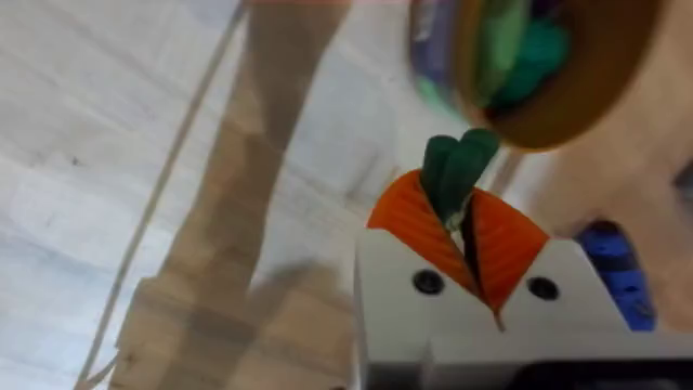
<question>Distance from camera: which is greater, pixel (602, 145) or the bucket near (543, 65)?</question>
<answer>Pixel (602, 145)</answer>
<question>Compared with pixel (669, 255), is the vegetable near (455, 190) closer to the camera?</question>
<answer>Yep</answer>
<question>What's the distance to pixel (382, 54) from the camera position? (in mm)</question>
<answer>300 millimeters</answer>
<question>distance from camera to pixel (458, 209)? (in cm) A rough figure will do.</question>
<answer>15 centimeters</answer>
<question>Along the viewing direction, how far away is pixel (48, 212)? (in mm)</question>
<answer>258 millimeters</answer>
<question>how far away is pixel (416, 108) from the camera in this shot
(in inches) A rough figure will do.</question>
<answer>13 inches</answer>
